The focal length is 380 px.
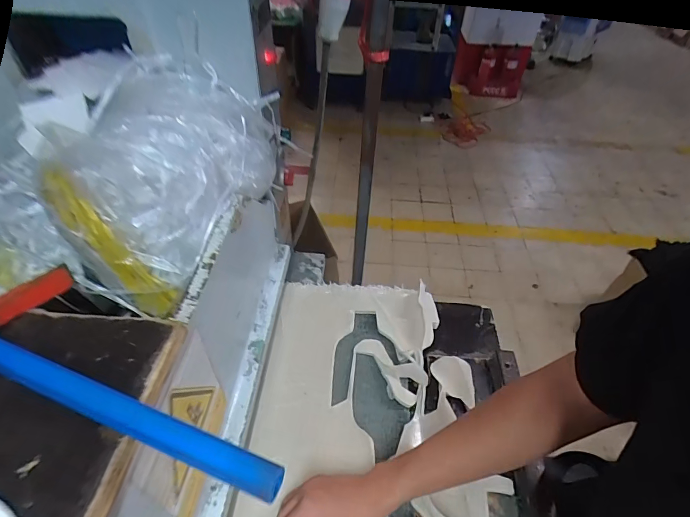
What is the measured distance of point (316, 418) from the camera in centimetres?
55.0

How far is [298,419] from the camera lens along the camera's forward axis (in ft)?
1.79

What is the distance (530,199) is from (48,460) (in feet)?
9.52

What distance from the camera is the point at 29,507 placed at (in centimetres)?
21.9

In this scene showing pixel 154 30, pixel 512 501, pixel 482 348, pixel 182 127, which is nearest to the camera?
pixel 182 127

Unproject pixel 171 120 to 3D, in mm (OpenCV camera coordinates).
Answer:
(-182, -145, 400)

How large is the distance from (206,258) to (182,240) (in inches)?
1.17

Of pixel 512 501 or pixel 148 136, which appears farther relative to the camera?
pixel 512 501

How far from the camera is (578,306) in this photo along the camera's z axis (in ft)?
6.72

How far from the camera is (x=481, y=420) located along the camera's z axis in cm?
44.7

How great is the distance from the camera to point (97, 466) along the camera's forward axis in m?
0.23

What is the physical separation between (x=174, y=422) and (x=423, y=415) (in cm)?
41.7

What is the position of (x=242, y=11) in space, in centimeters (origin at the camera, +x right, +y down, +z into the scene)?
(-11.5, -27.7, 42.6)

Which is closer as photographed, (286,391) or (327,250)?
(286,391)

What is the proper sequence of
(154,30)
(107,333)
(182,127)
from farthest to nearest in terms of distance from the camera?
(154,30) > (182,127) > (107,333)

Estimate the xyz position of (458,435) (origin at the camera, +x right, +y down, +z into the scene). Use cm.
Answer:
(13.4, 21.0, 45.0)

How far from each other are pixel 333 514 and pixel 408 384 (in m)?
0.22

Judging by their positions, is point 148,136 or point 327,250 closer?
point 148,136

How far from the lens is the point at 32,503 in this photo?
8.71 inches

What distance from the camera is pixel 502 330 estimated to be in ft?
6.15

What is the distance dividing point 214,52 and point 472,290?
6.161ft

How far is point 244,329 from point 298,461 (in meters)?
0.20

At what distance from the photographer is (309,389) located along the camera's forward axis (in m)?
0.59
